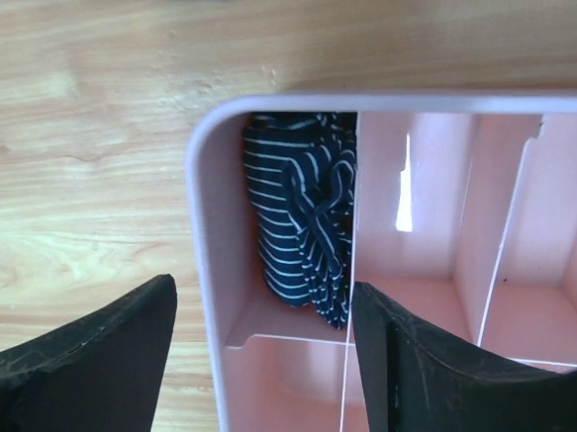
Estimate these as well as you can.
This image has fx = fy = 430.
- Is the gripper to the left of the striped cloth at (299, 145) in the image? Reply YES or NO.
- YES
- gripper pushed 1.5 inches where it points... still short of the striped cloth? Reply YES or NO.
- YES
